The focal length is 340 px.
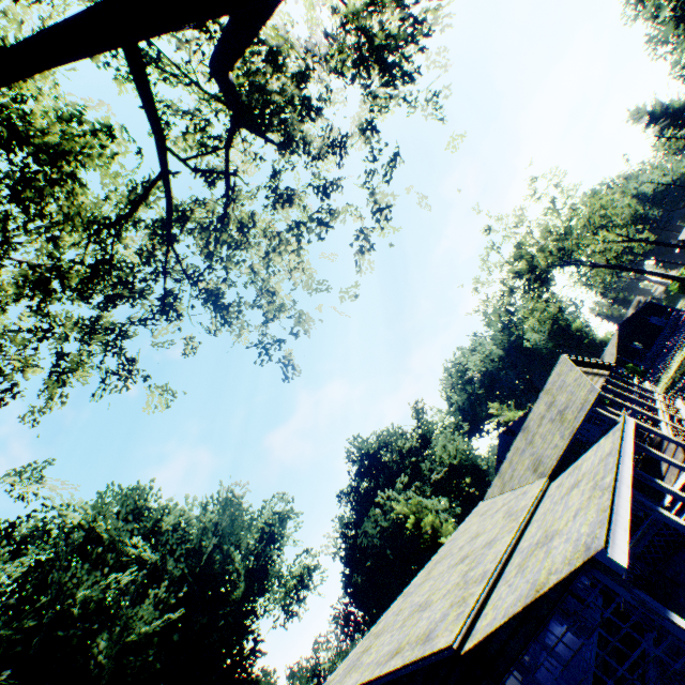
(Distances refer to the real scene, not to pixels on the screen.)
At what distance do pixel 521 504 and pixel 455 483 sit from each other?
42151 millimetres

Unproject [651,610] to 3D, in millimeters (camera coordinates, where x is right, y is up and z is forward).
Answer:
(4955, -4302, 5496)

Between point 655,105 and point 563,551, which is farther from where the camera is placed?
point 655,105

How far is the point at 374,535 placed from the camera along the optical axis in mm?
42031

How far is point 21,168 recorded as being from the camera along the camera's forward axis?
846 cm

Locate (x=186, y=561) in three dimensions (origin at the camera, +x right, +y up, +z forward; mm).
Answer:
(-14266, -20051, 31375)

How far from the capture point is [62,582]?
75.5 ft

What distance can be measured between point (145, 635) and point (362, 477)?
118ft

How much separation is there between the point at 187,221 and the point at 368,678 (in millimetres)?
13337

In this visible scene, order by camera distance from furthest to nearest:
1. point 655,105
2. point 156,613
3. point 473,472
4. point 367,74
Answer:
1. point 655,105
2. point 473,472
3. point 156,613
4. point 367,74

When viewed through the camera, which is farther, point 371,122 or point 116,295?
point 116,295

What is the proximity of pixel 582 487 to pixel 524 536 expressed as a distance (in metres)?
2.57

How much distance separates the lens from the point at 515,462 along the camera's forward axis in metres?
19.1

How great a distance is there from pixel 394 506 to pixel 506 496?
1037 inches

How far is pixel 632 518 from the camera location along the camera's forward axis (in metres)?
13.5

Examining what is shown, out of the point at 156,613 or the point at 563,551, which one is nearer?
the point at 563,551

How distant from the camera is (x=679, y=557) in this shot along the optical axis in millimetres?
12219

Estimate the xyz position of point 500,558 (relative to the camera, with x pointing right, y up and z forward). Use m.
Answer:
(4.46, -6.10, 9.68)

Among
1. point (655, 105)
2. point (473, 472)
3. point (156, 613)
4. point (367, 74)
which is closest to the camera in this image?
point (367, 74)

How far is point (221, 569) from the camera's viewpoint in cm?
3125

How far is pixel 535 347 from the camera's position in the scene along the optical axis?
79188mm

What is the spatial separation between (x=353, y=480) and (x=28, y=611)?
3771 cm

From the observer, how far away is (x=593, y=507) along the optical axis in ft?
24.0
